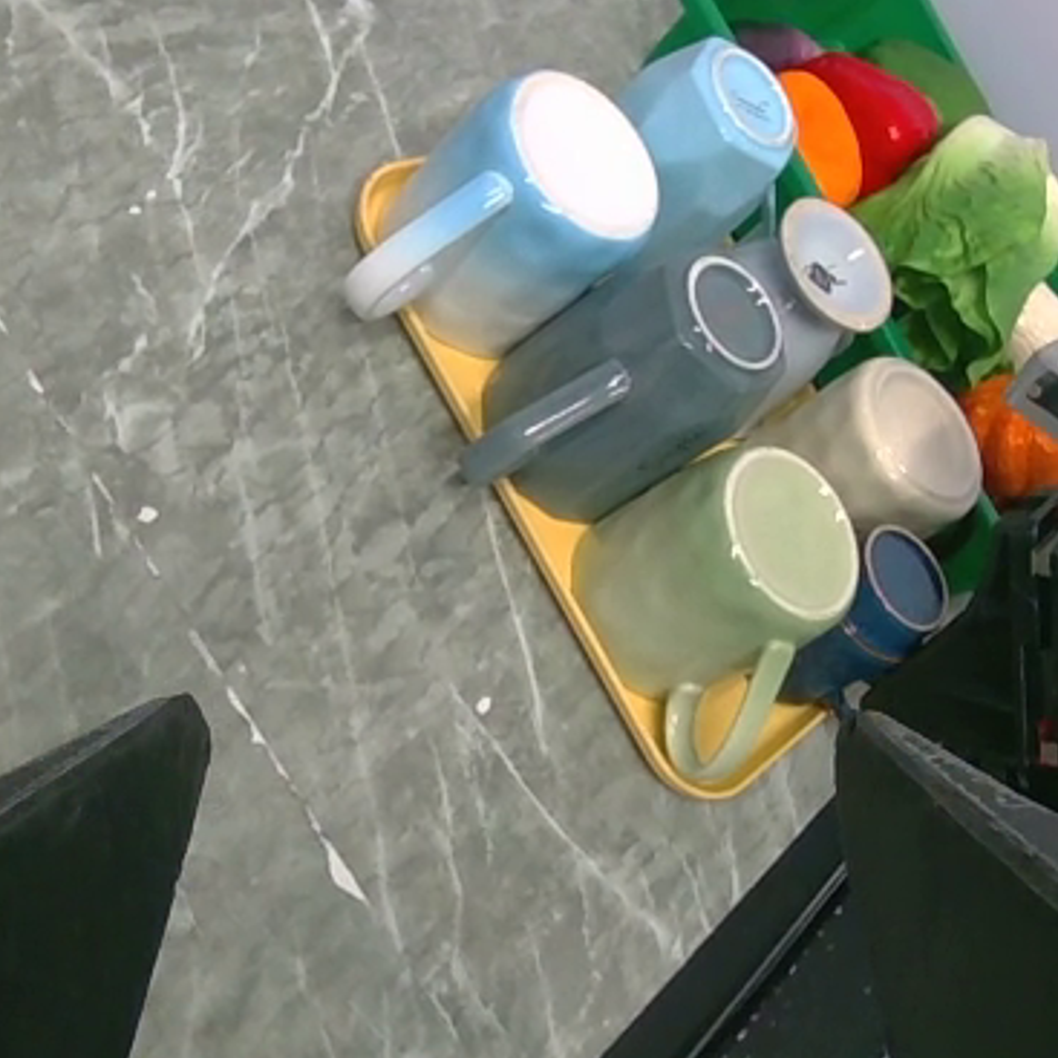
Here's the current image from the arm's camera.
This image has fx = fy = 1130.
- To make space for a caption beside the grey-blue mug located at (661, 358), away from the dark blue mug located at (898, 603), should the image be padded on the left or right edge?
(1) left (2) right
- (1)
- Scanning the image left to right, which of the dark blue mug located at (898, 603) or the grey-blue mug located at (661, 358) would the arm reach last?
(1) the grey-blue mug (2) the dark blue mug
- (2)
- Reading the photo as a north-up map, which of the dark blue mug located at (898, 603) or the grey-blue mug located at (661, 358) would you reach first when walking in from its northern edge?
(1) the grey-blue mug (2) the dark blue mug
- (1)
- If you slide a card upward over the picture from the bottom, which of the dark blue mug located at (898, 603) or the grey-blue mug located at (661, 358) disappears later?
(1) the dark blue mug (2) the grey-blue mug
- (2)
